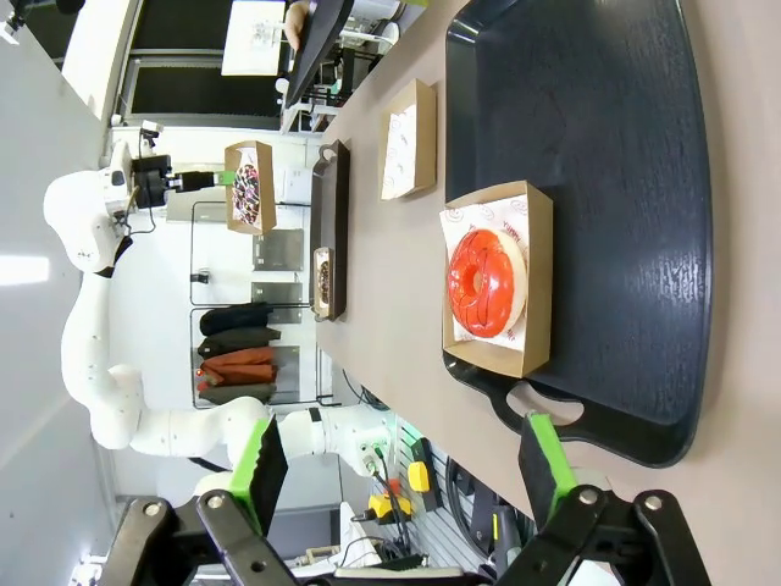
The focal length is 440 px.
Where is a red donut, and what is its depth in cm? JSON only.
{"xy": [486, 275], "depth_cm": 36.3}
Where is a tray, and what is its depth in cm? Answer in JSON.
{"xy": [574, 94], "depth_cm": 29.3}
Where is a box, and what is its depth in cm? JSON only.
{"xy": [514, 363], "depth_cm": 33.0}
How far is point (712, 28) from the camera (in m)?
0.174
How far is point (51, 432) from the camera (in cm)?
259.1
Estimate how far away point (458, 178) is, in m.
0.434
